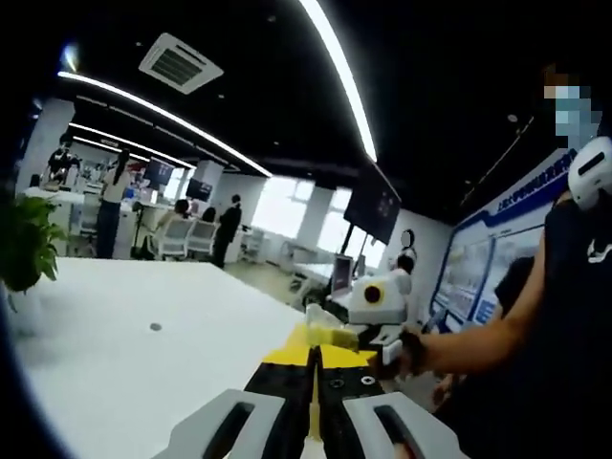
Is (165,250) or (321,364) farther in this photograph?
(165,250)

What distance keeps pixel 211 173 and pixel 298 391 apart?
20.686ft

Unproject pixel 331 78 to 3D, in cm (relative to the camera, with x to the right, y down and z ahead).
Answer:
(17.2, -194.4, 172.3)

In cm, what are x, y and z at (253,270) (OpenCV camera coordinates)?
(-130.4, 46.8, 408.2)

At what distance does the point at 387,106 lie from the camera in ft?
6.114

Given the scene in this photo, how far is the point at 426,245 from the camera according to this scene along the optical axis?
3942 millimetres

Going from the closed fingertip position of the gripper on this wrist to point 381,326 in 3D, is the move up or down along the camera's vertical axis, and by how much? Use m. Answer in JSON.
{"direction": "down", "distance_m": 0.057}

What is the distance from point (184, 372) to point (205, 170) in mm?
5904

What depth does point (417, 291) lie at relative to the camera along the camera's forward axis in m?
3.830

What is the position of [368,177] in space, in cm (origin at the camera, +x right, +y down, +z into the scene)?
(26.4, -35.5, 95.6)

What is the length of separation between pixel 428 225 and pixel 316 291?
3.095m

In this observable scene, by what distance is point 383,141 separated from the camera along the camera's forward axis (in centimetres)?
260.9

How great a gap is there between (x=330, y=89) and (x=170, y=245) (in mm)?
2763

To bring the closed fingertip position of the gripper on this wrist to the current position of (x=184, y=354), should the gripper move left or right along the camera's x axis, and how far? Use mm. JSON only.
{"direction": "left", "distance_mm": 343}

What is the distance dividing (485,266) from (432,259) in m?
2.067

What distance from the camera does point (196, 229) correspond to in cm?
246.9

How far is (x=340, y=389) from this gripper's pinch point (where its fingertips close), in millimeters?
63

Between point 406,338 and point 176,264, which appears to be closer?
point 406,338

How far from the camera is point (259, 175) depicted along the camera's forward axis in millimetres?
5465

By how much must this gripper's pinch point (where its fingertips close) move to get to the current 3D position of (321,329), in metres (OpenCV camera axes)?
(0.006, 0.004, 0.003)

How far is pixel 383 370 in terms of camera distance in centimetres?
22.4

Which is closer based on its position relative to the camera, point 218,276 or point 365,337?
point 365,337

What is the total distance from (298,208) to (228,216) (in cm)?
209.5

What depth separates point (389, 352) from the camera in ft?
0.666

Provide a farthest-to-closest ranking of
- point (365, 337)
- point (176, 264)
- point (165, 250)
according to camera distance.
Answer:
point (165, 250) > point (176, 264) > point (365, 337)

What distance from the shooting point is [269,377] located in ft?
0.233

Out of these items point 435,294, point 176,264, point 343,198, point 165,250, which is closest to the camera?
point 176,264
